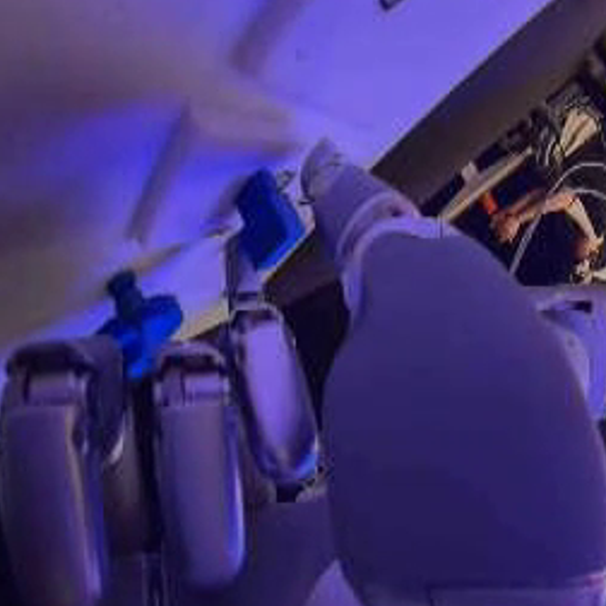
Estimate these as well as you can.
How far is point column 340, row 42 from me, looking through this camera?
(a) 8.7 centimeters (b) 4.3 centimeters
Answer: (a)
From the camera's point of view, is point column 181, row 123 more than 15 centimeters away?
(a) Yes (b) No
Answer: (b)
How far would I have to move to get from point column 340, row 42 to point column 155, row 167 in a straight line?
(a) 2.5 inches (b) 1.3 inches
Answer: (a)
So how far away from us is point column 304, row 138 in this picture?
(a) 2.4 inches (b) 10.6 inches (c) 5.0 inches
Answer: (c)
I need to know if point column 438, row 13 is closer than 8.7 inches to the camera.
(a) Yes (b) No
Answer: (a)
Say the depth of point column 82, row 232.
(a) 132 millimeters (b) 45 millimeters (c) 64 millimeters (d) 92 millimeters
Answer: (d)
